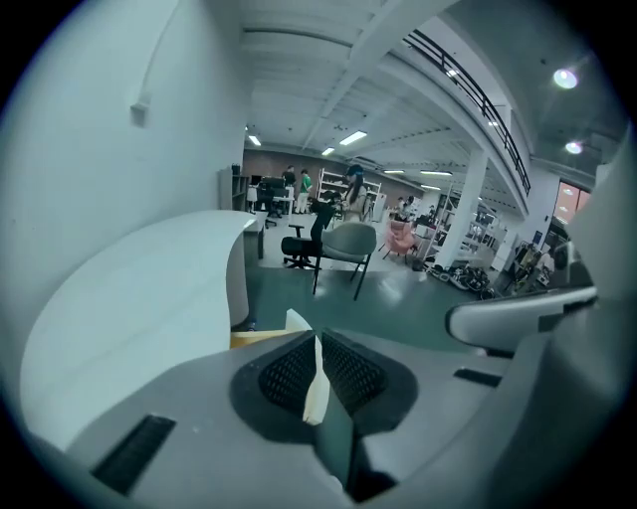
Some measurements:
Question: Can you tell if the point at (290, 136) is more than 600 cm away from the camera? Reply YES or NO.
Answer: NO

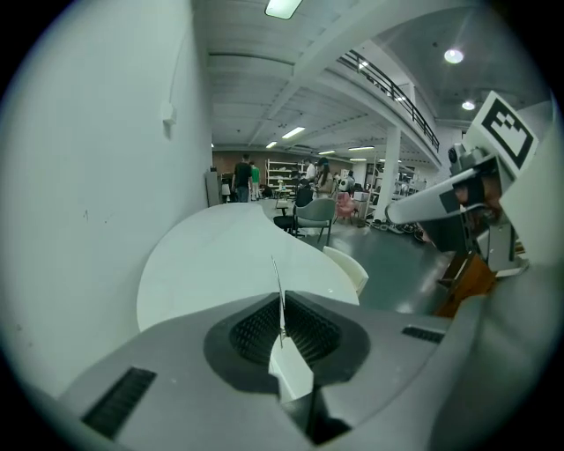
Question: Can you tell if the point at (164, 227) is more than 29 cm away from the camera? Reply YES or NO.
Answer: YES

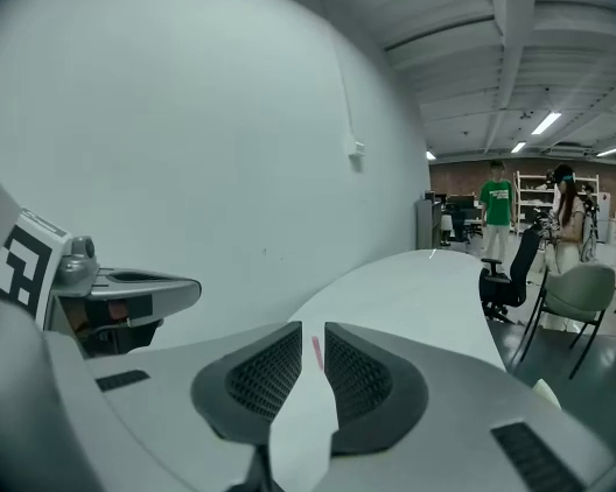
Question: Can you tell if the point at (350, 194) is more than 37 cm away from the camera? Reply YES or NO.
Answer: YES

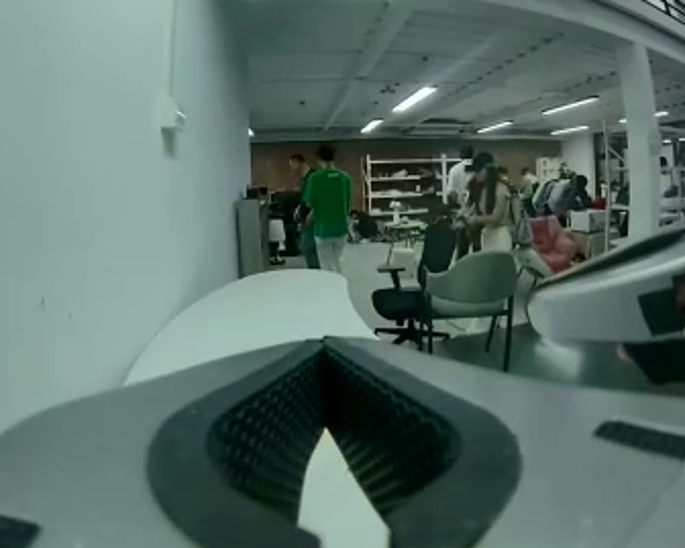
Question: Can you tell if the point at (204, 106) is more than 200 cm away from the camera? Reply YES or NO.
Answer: NO

